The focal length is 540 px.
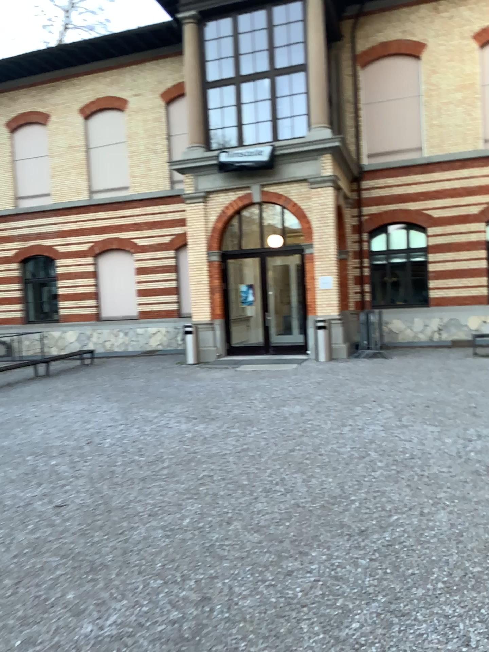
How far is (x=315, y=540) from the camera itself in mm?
3576

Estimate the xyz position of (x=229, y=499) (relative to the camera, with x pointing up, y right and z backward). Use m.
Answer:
(-1.47, -0.12, -4.38)

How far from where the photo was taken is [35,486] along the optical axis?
487 cm

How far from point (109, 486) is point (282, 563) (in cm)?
205

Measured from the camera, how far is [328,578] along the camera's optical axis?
309 cm

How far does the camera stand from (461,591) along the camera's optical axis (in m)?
2.89

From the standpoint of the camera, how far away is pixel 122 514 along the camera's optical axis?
4.18 m

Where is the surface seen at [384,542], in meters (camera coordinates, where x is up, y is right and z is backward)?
(-1.44, 0.91, -3.47)

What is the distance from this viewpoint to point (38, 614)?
292 cm

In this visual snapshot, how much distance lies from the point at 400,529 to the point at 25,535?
2.67 meters

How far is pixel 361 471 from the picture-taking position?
4824 millimetres

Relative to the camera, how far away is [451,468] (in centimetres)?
476

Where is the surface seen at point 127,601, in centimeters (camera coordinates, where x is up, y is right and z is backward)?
(-157, -65, -299)

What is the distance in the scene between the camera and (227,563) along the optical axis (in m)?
3.35
